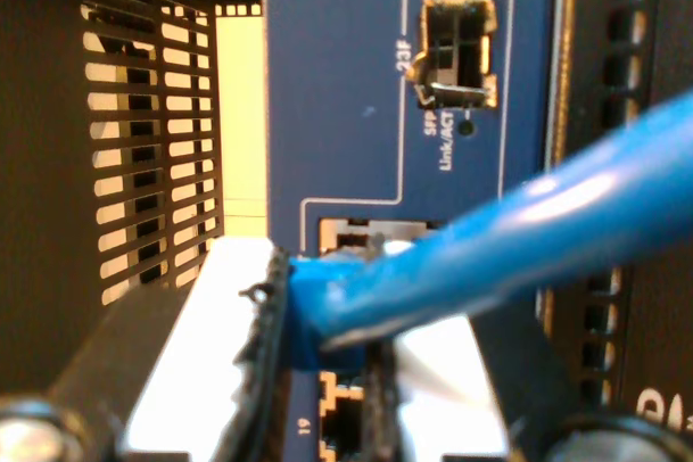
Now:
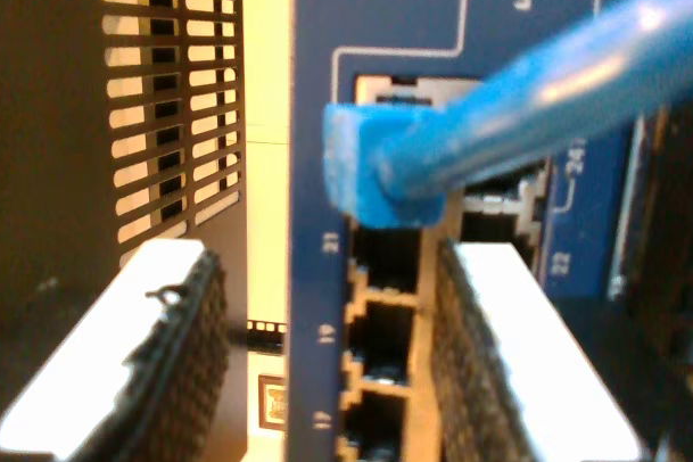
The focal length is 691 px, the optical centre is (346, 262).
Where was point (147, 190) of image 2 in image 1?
[130, 258]
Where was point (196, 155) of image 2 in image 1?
[176, 221]
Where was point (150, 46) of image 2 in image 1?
[133, 125]
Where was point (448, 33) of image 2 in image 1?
[390, 188]
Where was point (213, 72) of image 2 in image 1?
[191, 143]
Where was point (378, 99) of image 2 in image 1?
[338, 238]
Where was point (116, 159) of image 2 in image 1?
[101, 232]
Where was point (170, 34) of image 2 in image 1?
[151, 112]
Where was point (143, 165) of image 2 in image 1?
[127, 235]
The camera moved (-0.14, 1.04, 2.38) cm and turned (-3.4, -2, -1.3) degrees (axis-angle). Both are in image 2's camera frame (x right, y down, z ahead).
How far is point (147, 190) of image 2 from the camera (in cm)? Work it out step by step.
Same point in image 1: (130, 258)
Lens distortion: small
Without the rotation = (130, 258) rotated by (3.4, 2, 1.3) degrees = (156, 213)
Parallax in y = 213 − 190 = 23 px
Pixels from centre = 213 − 262 = -49 px
Depth = (focal length × move down − pixels from centre × move ahead) / parallax = (691 × 1.04 − (-49) × 2.38) / 23 = (718.64 − (-116.62)) / 23 = 835.26 / 23 = 36.3 cm
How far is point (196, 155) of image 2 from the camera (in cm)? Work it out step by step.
Same point in image 1: (176, 221)
Lens distortion: small
Without the rotation = (176, 221) rotated by (3.4, 2, 1.3) degrees = (202, 177)
Parallax in y = 177 − 155 = 22 px
Pixels from centre = 177 − 262 = -85 px
Depth = (focal length × move down − pixels from centre × move ahead) / parallax = (691 × 1.04 − (-85) × 2.38) / 22 = (718.64 − (-202.3)) / 22 = 920.94 / 22 = 41.9 cm
